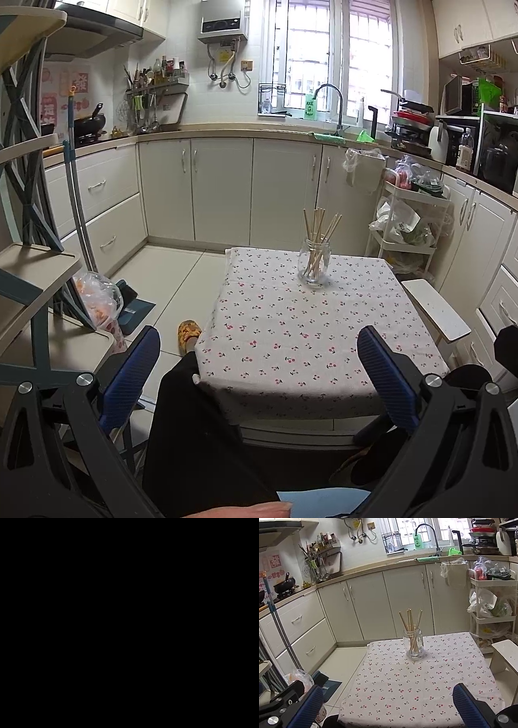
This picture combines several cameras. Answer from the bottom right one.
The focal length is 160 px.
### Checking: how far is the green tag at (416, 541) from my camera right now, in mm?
1630 millimeters

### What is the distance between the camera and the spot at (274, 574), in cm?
152.3 centimeters

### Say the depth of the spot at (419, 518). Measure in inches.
62.7 inches

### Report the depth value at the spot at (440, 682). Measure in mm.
487 millimeters

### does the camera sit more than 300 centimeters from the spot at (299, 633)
no

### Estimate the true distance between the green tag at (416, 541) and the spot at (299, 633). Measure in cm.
154.6 centimeters

